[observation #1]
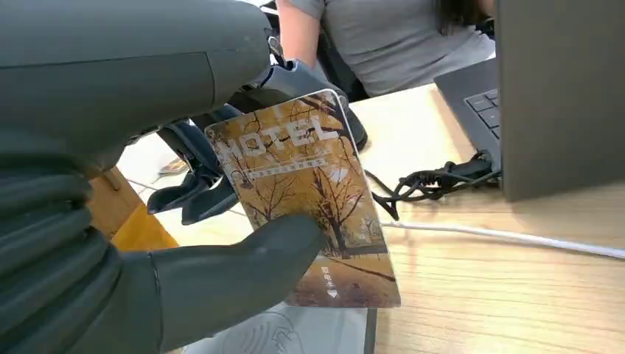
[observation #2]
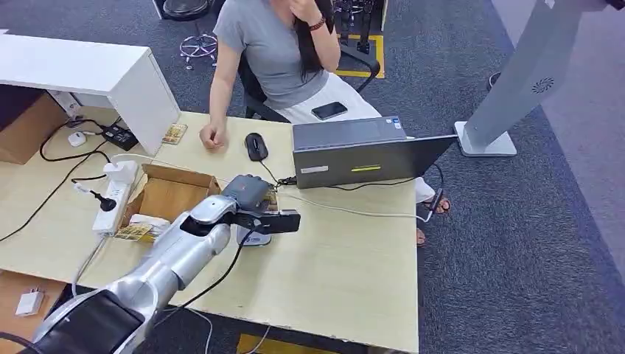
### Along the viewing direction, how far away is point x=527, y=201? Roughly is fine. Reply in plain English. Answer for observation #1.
Around 16 centimeters.

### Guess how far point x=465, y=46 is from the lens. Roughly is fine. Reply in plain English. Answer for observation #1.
The depth is 58 centimeters.

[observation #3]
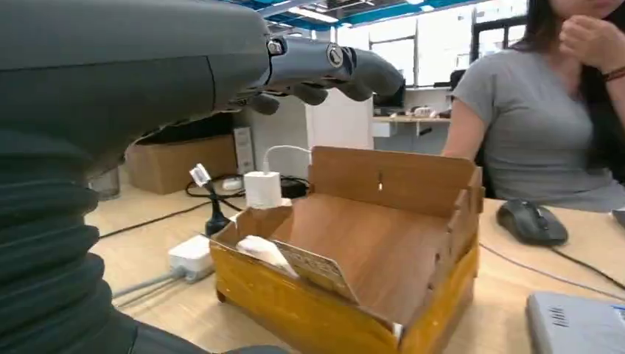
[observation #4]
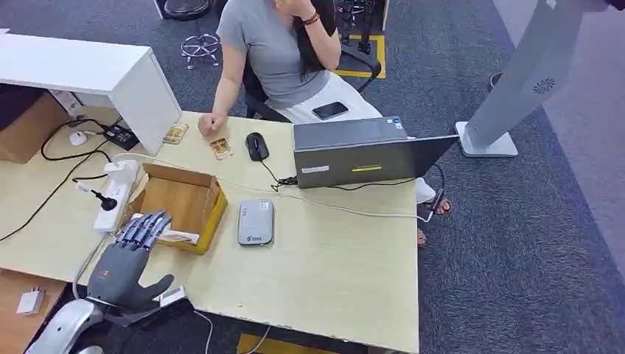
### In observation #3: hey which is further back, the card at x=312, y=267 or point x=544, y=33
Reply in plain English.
I'd go with point x=544, y=33.

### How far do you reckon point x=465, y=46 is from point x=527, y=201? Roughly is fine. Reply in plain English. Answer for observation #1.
Roughly 52 centimeters.

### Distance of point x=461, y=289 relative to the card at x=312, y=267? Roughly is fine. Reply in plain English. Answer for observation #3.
Just about 14 centimeters.

